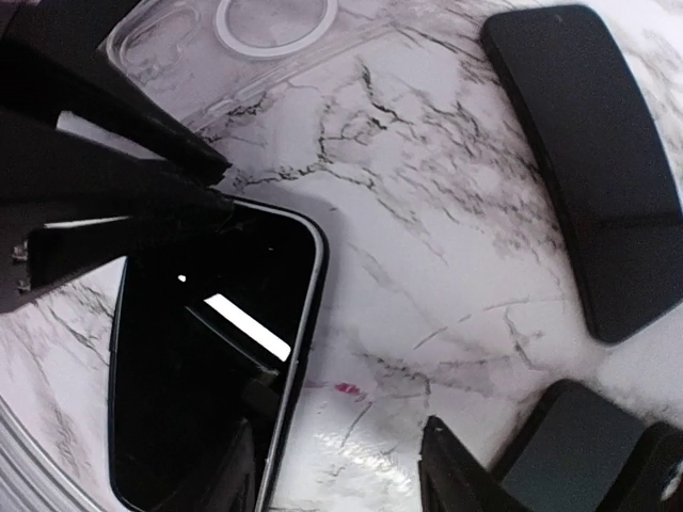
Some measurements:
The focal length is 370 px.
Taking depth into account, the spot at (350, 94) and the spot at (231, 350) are 4.2 inches apart.
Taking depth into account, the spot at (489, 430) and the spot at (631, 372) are 2.9 inches apart.
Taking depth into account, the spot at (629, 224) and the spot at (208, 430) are 7.4 inches apart.
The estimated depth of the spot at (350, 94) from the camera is 5.3 inches.
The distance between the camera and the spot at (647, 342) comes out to 4.8 inches.
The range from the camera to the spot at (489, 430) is 5.0 inches.
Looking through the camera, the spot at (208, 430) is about 4.9 inches away.
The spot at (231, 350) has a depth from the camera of 4.9 inches.
